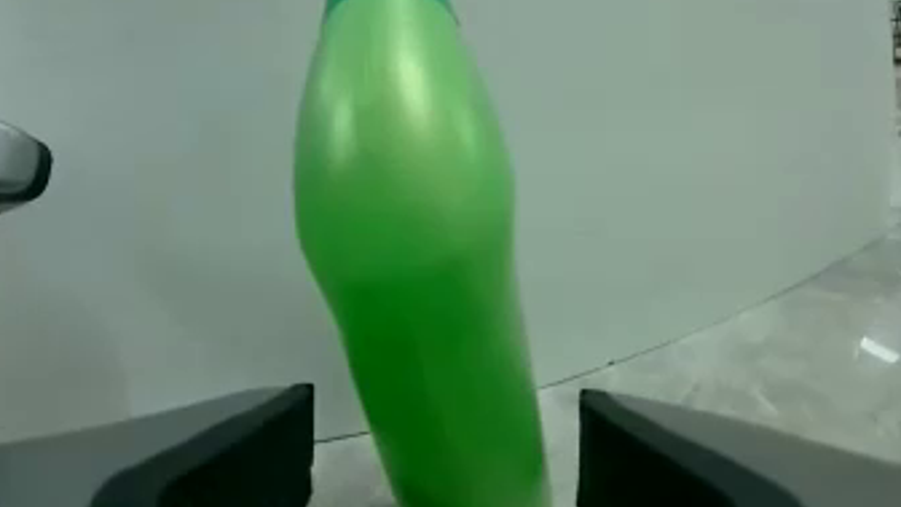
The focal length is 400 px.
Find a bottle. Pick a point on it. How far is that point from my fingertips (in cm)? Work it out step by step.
Where the fingertips would meet: pixel (418, 388), depth: about 10.7 cm
Bottle: pixel (400, 183), depth: about 6.0 cm
Forward = object depth - fingertip depth = 6.0 - 10.7 = -4.7 cm
Right of the fingertips: about 0.1 cm
Down from the fingertips: about -5.5 cm
Total distance = sqrt(forward^2 + right^2 + down^2) = sqrt((-4.7)^2 + 0.1^2 + (-5.5)^2) = 7.2 cm
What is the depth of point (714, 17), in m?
0.217
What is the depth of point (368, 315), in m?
0.065
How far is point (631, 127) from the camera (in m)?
0.223
